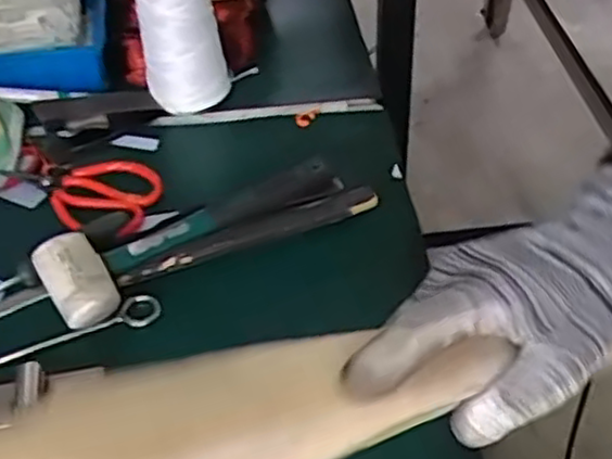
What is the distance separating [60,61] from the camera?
81.6 cm

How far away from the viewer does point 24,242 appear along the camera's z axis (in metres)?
0.70

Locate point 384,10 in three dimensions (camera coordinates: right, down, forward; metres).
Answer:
(0.112, -0.311, 1.092)

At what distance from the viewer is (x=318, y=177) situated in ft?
2.43

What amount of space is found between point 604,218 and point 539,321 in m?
0.06

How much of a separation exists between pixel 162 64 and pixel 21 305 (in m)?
0.27

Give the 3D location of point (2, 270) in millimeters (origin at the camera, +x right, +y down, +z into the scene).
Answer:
(-266, 36, 684)

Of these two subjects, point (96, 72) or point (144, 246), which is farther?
point (96, 72)

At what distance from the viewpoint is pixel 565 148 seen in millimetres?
1799

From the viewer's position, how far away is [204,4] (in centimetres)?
74.0

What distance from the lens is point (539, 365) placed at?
0.30 metres

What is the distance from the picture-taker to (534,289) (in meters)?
0.31

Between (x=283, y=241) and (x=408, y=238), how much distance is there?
124mm

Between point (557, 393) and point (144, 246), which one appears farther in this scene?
point (144, 246)

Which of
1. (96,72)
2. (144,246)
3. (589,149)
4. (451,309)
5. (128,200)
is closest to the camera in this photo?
(451,309)

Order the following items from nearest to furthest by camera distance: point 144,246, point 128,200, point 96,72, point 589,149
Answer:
point 144,246 → point 128,200 → point 96,72 → point 589,149

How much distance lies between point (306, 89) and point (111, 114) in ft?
0.82

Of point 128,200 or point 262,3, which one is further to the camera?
point 262,3

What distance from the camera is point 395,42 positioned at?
1139 mm

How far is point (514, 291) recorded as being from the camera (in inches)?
12.08

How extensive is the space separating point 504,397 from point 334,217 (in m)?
0.42

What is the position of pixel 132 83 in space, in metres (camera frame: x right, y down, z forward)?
(-0.192, -0.163, 0.865)
